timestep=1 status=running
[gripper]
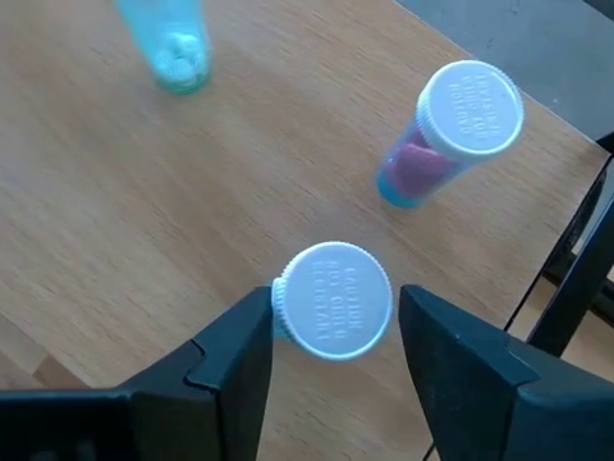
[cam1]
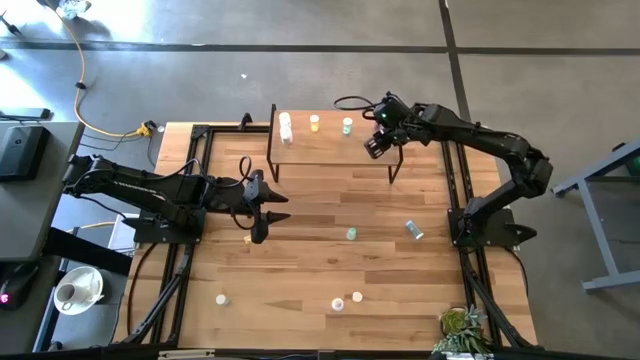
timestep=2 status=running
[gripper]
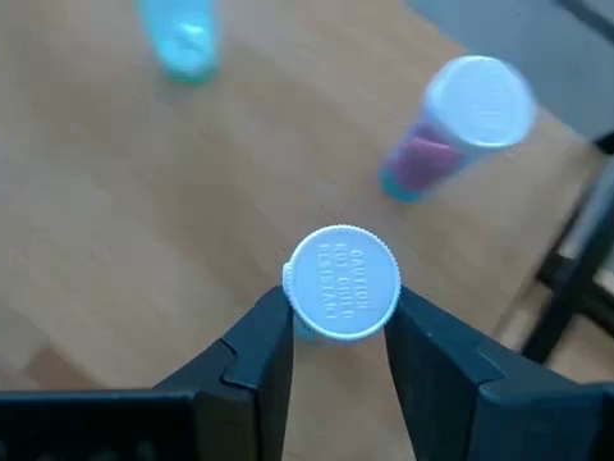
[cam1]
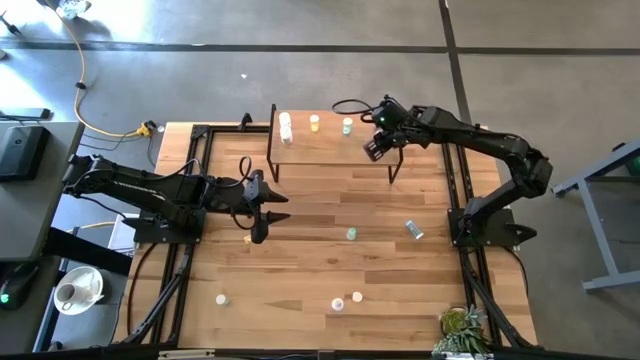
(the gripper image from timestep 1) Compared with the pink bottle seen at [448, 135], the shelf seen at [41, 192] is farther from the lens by 5.0 cm.
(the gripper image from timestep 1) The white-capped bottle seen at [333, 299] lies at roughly 9.8 cm from the camera.
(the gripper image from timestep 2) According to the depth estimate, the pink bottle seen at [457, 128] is 10.7 cm from the camera.
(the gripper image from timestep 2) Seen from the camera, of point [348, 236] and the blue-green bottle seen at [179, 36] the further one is the blue-green bottle seen at [179, 36].
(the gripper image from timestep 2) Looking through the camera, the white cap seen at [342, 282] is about 9.8 cm away.
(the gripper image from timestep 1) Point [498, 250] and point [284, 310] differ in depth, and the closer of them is point [284, 310].
